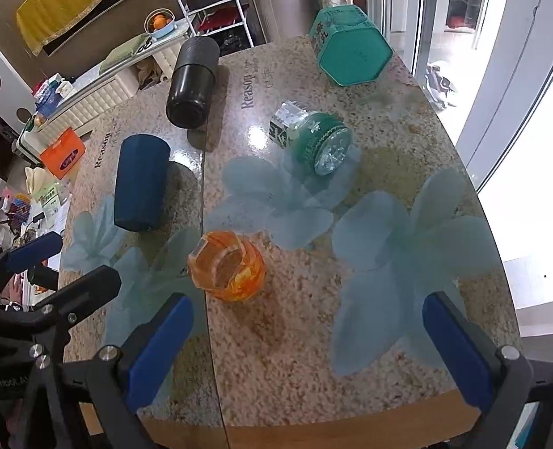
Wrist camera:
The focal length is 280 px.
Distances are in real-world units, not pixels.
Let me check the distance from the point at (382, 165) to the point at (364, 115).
8.3 cm
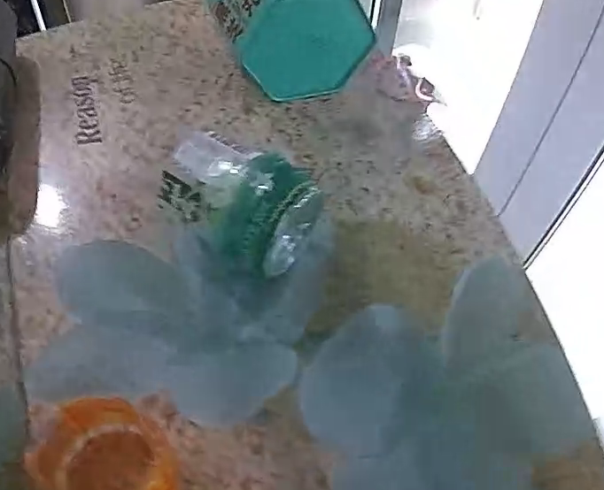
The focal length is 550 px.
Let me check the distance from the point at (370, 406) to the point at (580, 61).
55.4 cm
